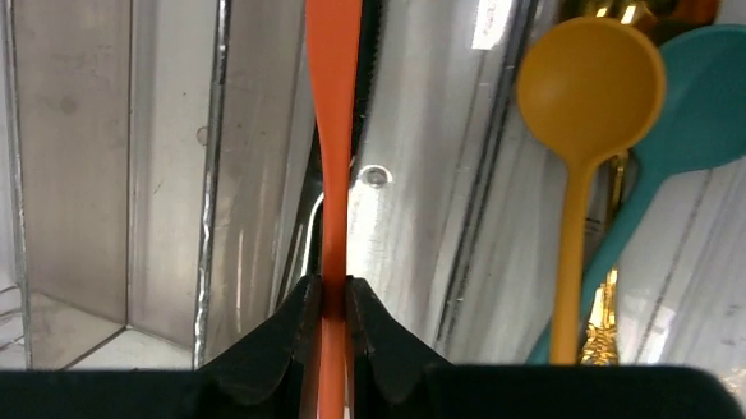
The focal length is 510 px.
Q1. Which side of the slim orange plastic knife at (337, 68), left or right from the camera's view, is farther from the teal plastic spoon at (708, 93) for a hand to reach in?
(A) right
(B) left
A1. B

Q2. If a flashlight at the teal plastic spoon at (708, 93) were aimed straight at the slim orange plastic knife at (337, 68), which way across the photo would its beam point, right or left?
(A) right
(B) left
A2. B

